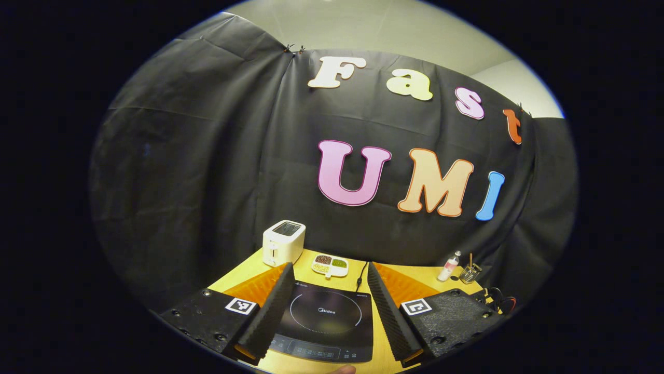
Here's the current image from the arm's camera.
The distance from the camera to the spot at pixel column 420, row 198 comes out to 667 millimetres.
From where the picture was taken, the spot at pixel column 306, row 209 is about 787 millimetres away.
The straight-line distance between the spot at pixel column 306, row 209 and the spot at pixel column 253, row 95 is 722 millimetres.
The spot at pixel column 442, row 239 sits 668 millimetres from the camera.
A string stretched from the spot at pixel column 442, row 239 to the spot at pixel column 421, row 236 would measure 131 millimetres.
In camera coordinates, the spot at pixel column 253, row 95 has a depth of 655 millimetres.
